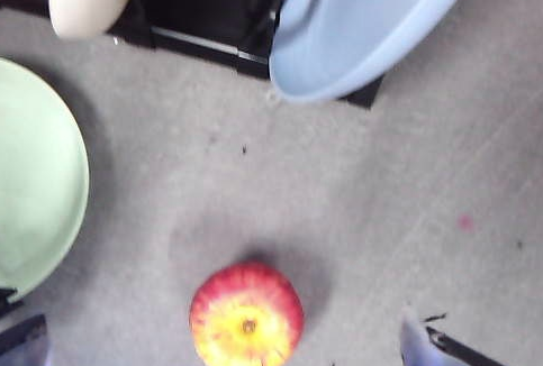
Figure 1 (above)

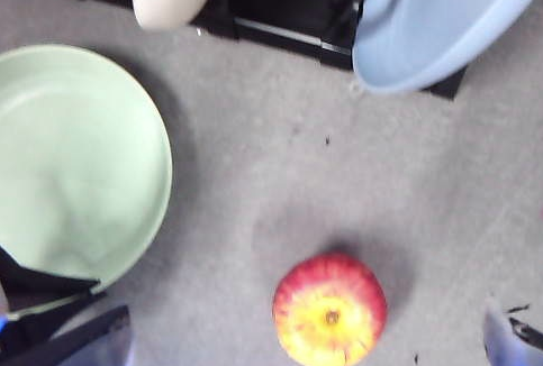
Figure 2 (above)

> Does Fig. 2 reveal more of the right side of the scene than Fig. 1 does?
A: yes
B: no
B
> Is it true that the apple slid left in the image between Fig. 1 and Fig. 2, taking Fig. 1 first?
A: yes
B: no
B
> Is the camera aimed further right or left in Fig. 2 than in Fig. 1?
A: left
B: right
A
